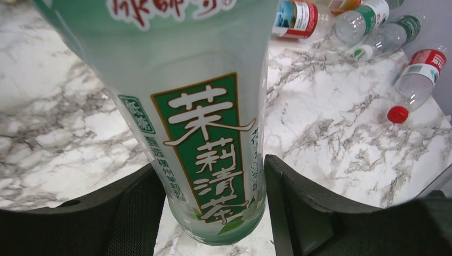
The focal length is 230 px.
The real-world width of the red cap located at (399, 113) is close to 1.3 inches.
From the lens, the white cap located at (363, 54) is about 17.8 inches away.
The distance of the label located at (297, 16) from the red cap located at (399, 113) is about 10.5 inches.
